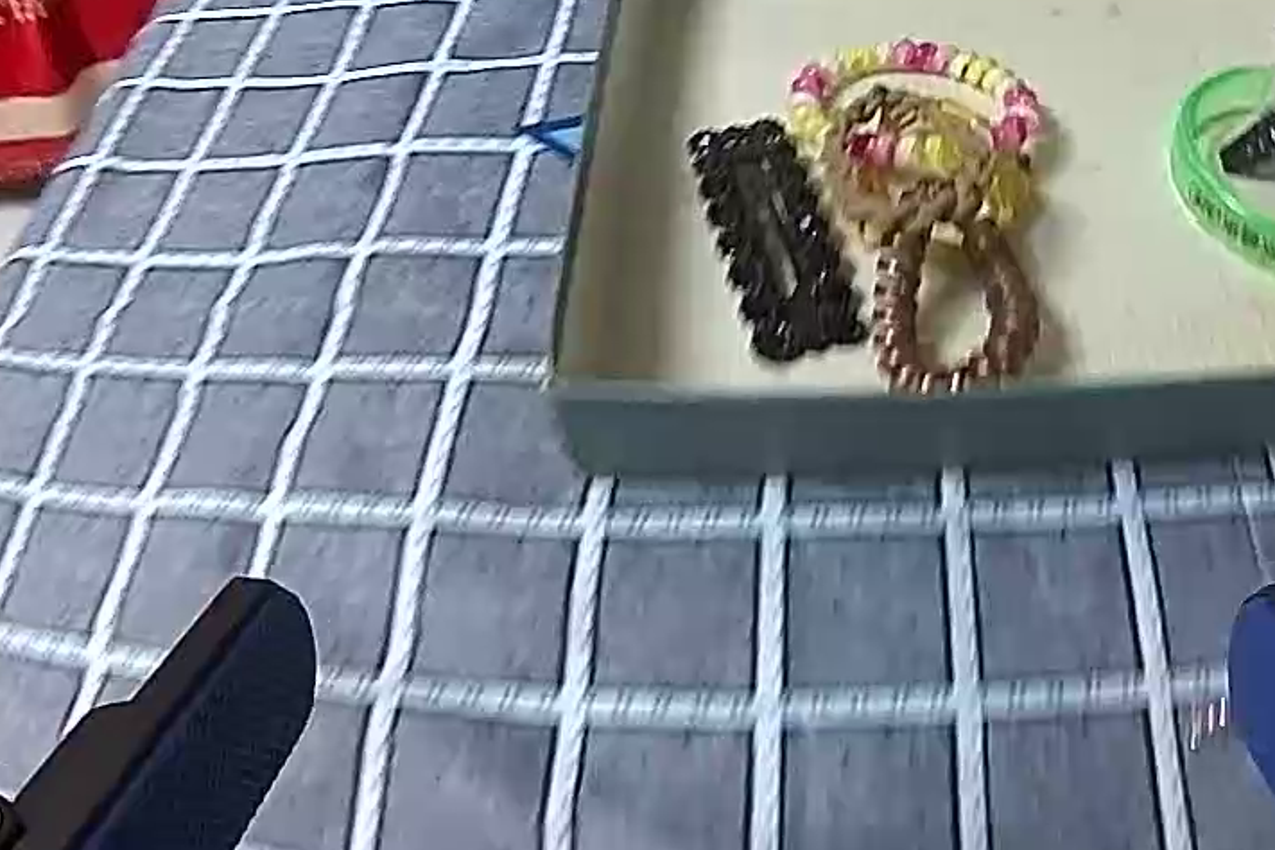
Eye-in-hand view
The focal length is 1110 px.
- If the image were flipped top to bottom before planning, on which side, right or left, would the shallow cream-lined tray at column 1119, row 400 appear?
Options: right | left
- right
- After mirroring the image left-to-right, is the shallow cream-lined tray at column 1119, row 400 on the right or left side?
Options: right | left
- left
